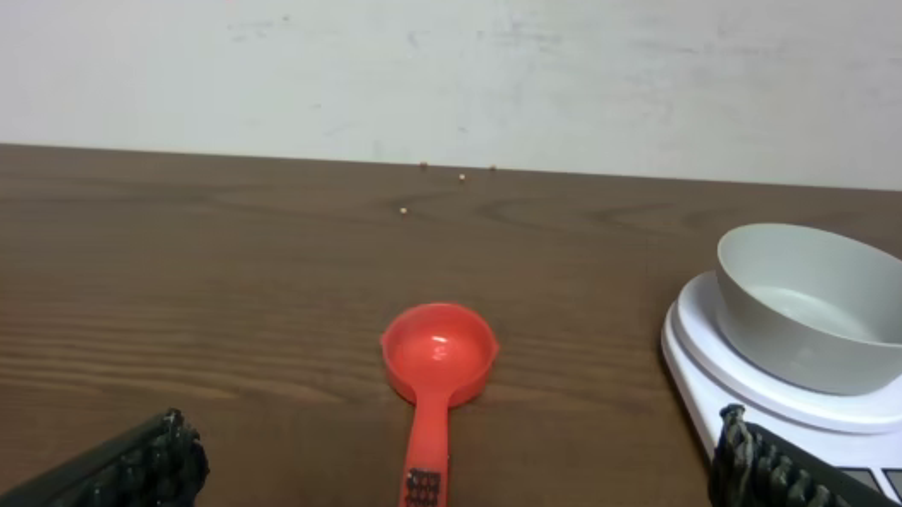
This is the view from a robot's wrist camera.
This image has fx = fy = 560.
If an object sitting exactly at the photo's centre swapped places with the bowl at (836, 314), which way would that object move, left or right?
right
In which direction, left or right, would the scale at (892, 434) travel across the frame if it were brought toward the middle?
left
